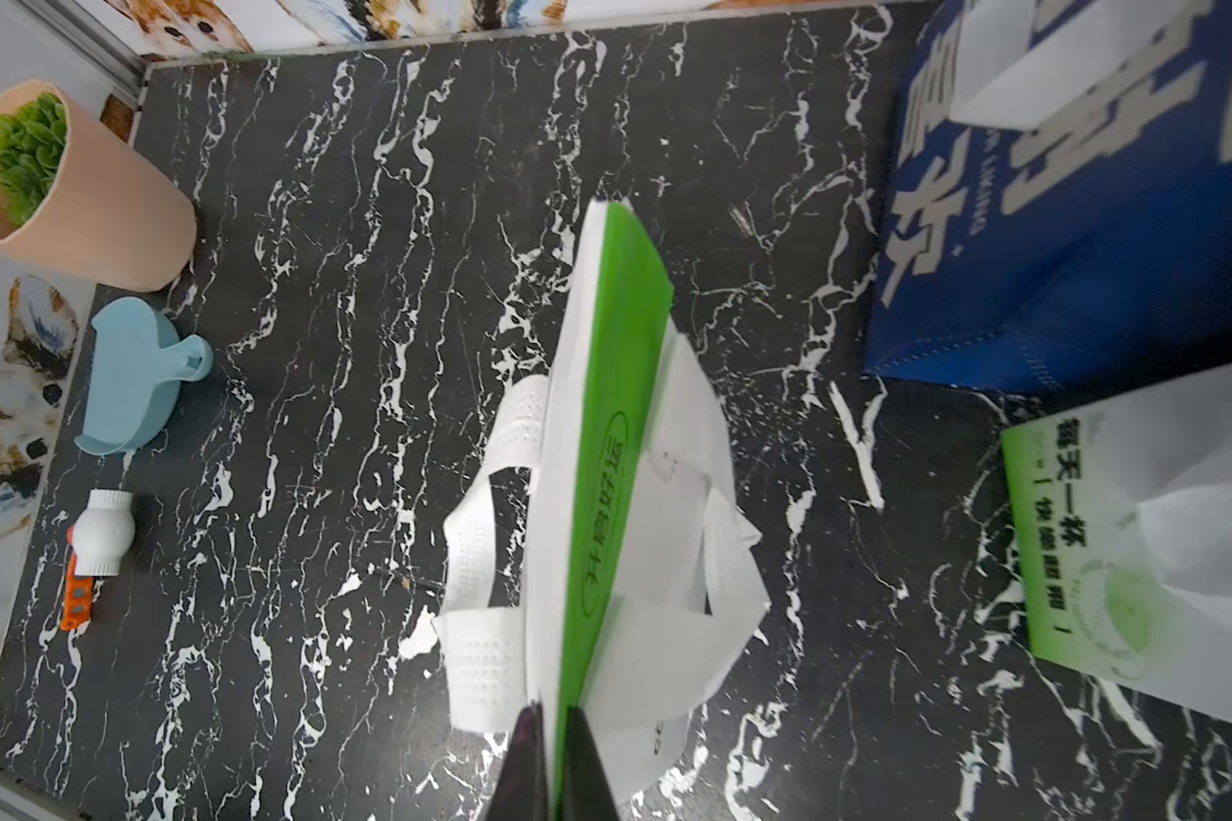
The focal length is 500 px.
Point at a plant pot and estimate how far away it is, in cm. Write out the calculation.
Location: (108, 229)
Edges: (25, 262), (122, 142)
Apparent size = √((122 - 25)² + (262 - 142)²) = 154 px
Actual size ≈ 12.1 cm
Distance from the camera = focal length × actual size / apparent size = 500 × 12.1 / 154 = 39.3 cm
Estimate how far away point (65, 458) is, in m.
0.51
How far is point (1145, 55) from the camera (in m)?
0.15
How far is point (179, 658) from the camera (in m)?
0.44
